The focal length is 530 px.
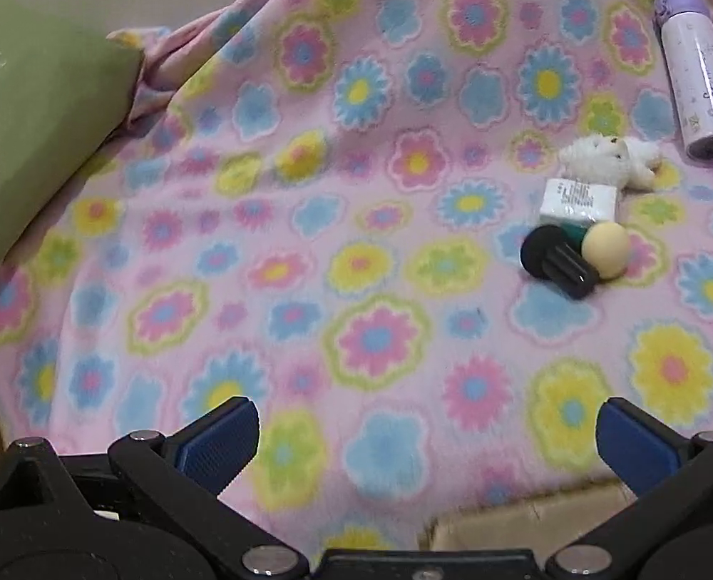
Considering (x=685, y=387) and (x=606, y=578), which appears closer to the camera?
(x=606, y=578)

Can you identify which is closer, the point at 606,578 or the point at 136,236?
the point at 606,578

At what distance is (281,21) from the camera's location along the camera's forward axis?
489 millimetres

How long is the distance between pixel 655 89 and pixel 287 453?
1.561 feet

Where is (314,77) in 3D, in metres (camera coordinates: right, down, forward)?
(-0.047, -0.217, 0.516)

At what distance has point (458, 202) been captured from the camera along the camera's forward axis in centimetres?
46.0

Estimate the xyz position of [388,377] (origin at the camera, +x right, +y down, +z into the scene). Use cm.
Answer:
(1.8, 5.1, 30.8)

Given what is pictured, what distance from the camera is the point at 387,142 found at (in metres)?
0.51

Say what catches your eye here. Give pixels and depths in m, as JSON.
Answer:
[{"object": "pink flowered fleece blanket", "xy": [396, 214], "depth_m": 0.461}, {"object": "white packet", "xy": [578, 203], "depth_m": 0.368}, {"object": "lilac bottle", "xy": [703, 78], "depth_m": 0.398}, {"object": "small white plush toy", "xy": [614, 160], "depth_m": 0.390}, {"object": "cream ball", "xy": [608, 247], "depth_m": 0.322}, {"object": "black cylinder", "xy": [557, 260], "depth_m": 0.329}]

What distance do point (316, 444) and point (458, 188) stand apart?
0.940ft

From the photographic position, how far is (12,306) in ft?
1.23

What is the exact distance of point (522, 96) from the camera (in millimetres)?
480

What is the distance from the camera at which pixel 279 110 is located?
532 millimetres

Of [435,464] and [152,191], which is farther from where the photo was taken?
[152,191]

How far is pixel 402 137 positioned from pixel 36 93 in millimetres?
376

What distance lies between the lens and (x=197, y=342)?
0.37m

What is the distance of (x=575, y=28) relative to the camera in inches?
17.65

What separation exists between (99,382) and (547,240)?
1.104 feet
